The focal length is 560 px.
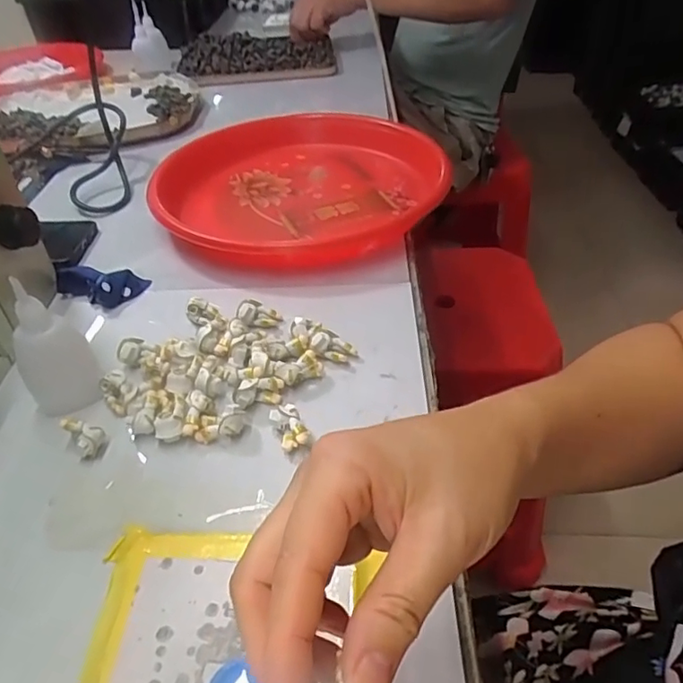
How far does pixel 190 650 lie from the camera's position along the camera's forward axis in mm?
257

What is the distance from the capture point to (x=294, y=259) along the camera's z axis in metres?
0.49

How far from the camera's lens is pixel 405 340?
1.387 feet

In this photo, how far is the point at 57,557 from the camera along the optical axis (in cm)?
29.4

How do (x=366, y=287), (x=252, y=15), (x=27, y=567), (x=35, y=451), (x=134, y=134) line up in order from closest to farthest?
(x=27, y=567)
(x=35, y=451)
(x=366, y=287)
(x=134, y=134)
(x=252, y=15)

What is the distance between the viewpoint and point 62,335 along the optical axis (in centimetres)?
35.5

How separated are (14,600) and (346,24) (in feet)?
3.70

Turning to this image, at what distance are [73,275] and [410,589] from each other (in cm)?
40.6

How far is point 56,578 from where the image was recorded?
0.29 m

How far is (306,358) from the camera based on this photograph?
0.38 metres

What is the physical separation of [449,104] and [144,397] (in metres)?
1.08

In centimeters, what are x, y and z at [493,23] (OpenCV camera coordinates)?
(28.0, -58.5, 103.7)

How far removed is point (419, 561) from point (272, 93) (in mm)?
908

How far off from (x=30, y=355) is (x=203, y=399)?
0.11m

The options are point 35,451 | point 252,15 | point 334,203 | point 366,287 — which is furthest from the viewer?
point 252,15

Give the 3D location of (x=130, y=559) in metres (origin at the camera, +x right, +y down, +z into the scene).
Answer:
(-0.110, 0.114, 0.293)

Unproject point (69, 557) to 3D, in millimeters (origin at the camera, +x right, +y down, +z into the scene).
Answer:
(-142, 113, 295)

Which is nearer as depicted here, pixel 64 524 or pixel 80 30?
pixel 64 524

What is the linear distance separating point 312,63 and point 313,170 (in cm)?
39.4

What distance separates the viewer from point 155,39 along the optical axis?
36.75 inches

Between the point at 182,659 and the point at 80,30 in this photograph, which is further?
the point at 80,30

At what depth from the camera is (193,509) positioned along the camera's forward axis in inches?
12.45

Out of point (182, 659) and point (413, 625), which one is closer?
point (413, 625)
